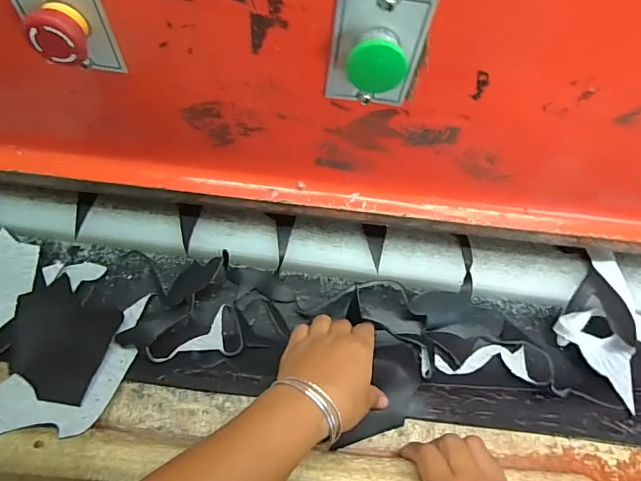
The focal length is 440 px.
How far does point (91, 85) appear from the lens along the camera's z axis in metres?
0.358

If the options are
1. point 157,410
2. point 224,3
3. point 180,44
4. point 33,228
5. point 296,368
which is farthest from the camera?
point 33,228

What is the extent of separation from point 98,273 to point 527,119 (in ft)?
1.473

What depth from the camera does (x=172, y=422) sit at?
1.365 ft

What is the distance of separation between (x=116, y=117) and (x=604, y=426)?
21.73 inches

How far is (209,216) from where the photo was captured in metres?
0.501

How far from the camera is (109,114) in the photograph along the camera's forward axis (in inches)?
15.29

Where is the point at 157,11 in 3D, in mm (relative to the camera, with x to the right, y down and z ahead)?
(-108, -150, 295)

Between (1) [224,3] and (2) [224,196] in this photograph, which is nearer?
(1) [224,3]

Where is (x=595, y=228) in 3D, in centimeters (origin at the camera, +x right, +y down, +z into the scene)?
(28.6, -1.2, 46.6)

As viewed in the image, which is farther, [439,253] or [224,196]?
[439,253]

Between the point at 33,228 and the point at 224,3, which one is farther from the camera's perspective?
the point at 33,228

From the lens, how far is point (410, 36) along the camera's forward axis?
0.293 meters

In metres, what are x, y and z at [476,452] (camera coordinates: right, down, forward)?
(0.132, 0.179, 0.374)

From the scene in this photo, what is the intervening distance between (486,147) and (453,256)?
0.499 feet

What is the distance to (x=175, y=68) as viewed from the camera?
33.4 centimetres

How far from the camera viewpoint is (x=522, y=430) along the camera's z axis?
1.440 feet

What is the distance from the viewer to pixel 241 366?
0.445 meters

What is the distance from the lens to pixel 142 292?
1.588ft

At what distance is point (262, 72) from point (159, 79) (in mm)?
83

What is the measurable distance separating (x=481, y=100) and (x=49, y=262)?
0.459 metres

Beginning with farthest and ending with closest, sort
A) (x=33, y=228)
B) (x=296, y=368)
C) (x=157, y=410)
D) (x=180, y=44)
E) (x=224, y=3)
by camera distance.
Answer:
(x=33, y=228) → (x=157, y=410) → (x=296, y=368) → (x=180, y=44) → (x=224, y=3)

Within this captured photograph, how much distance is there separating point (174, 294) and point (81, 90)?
21.7 centimetres
